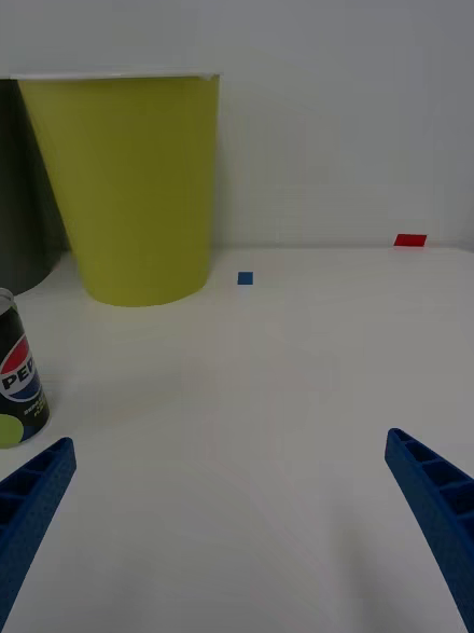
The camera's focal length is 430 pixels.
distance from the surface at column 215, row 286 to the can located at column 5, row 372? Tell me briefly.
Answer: Best guess: 29.5 cm.
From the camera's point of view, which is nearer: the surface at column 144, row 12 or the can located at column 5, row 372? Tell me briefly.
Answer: The can located at column 5, row 372, I think.
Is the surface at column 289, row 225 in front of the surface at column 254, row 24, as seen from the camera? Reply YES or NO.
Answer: NO.
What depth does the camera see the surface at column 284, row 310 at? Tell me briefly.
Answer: Roughly 47.4 cm from the viewpoint.
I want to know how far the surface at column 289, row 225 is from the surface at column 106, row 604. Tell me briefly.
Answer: My estimate is 52.0 cm.
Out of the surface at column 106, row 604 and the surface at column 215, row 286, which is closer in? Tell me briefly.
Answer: Closer: the surface at column 106, row 604
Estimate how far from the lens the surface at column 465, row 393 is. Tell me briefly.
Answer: It's about 35.1 cm away.
